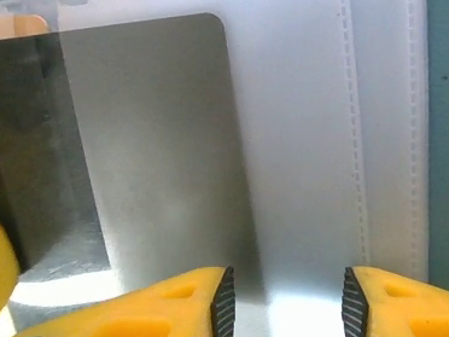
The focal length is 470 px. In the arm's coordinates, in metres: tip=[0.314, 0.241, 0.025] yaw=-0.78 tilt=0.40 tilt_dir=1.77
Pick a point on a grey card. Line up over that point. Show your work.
Grey card: at (92, 138)
Going straight down, the gripper lands at: (290, 287)
Gap right in the picture ~ -0.039 m
Gap up in the picture ~ 0.028 m
Picture right, in the arm's axes = (cos(yaw), sin(yaw)) = (cos(-0.78), sin(-0.78)) = (0.711, -0.703)
Picture up, in the arm's axes = (-sin(yaw), cos(yaw)) = (0.703, 0.711)
Move = gap right * picture right + gap up * picture up = -0.039 * (0.711, -0.703) + 0.028 * (0.703, 0.711) = (-0.008, 0.047) m
Target = tip + move = (0.314, 0.241) + (-0.008, 0.047) = (0.306, 0.288) m
Distance to move = sqrt((-0.008)**2 + 0.047**2) = 0.048 m
Already lined up (within 0.02 m)? 0.048 >= 0.02, so no
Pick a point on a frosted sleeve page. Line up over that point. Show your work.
Frosted sleeve page: at (296, 127)
Going straight down, the gripper lands at: (290, 287)
Gap right in the picture ~ 0.001 m
Gap up in the picture ~ 0.033 m
Picture right, in the arm's axes = (cos(yaw), sin(yaw)) = (cos(-0.78), sin(-0.78)) = (0.711, -0.703)
Picture up, in the arm's axes = (-sin(yaw), cos(yaw)) = (0.703, 0.711)
Move = gap right * picture right + gap up * picture up = 0.001 * (0.711, -0.703) + 0.033 * (0.703, 0.711) = (0.024, 0.023) m
Target = tip + move = (0.314, 0.241) + (0.024, 0.023) = (0.338, 0.264) m
Distance to move = sqrt(0.024**2 + 0.023**2) = 0.033 m
Already lined up (within 0.02 m)? 0.033 >= 0.02, so no
